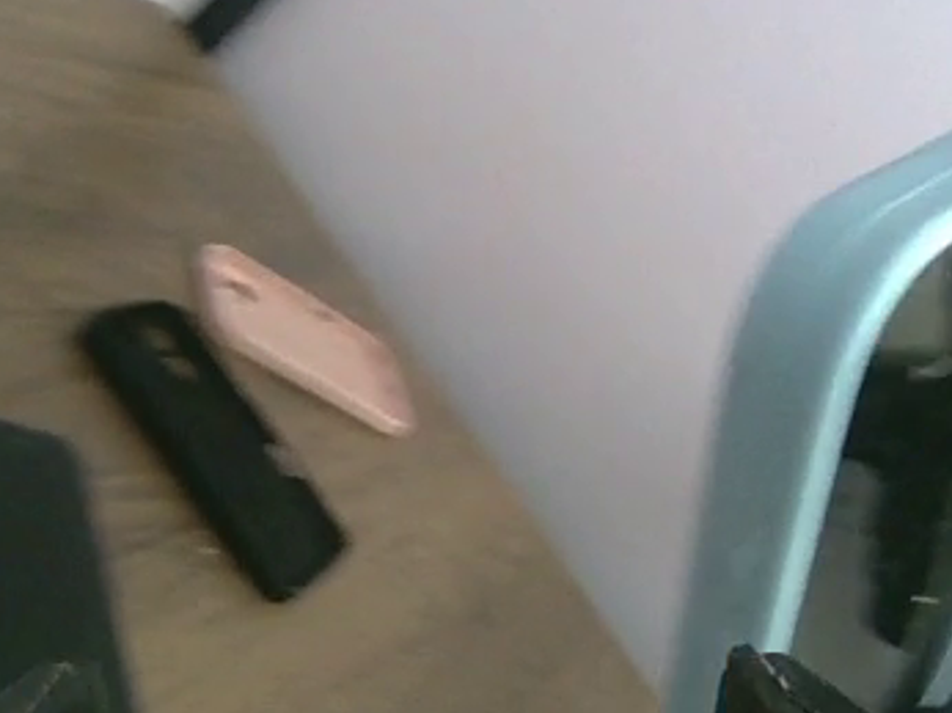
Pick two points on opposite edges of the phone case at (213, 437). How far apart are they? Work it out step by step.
True span ≈ 15.1 cm
Edges: (119, 309), (314, 575)
Span in the image = √((314 − 119)² + (575 − 309)²) = 330 px
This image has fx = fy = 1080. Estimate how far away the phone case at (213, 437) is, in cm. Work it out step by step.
Depth = focal length × true span ÷ span in the image = 1080 × 15.1 ÷ 330 = 49.4 cm
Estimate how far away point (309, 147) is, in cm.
87.3
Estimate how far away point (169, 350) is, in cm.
51.1
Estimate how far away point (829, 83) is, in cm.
73.1
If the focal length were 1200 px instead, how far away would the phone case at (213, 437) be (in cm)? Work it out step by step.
Depth = focal length × true span ÷ span in the image = 1200 × 15.1 ÷ 330 = 54.9 cm
